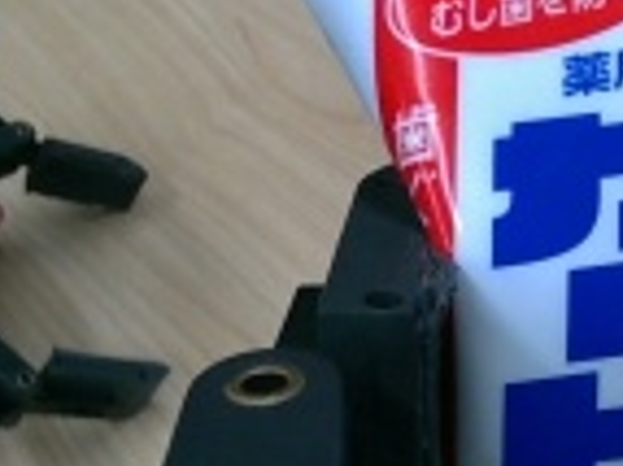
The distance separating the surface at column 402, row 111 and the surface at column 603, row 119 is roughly 17 millimetres.
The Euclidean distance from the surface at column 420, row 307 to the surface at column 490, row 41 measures 23 millimetres.
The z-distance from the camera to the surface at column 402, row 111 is 82 millimetres.
